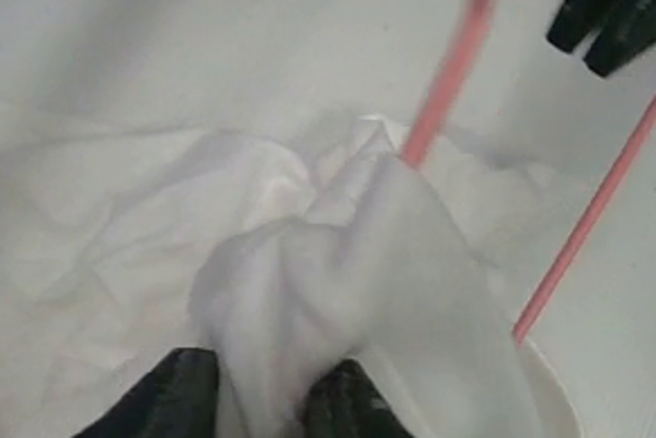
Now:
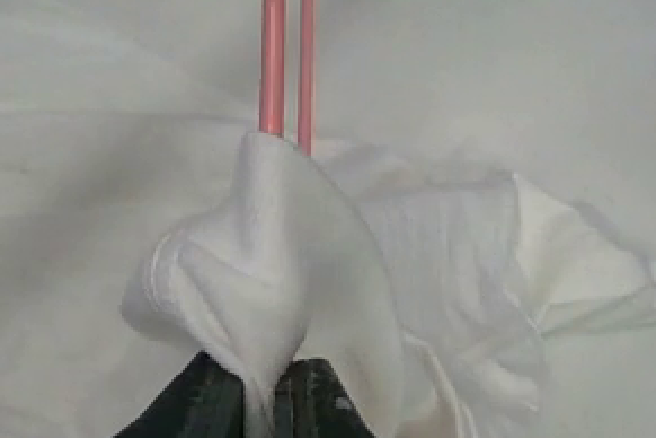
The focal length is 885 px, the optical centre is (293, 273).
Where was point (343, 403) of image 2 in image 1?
on the gripper
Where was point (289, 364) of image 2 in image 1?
moved
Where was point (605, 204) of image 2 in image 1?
[467, 116]
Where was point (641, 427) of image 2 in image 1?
[562, 325]
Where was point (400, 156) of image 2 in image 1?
[255, 127]
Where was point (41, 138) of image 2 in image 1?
out of view
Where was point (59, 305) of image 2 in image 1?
out of view
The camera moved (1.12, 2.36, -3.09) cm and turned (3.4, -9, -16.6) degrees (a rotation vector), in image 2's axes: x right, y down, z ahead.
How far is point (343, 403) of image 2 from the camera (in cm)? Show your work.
Match in image 1: it moves with the camera, so can't triangulate
Estimated depth: about 11.6 cm
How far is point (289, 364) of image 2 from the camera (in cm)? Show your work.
Match in image 1: it moved, so can't triangulate
Estimated depth: about 13.5 cm
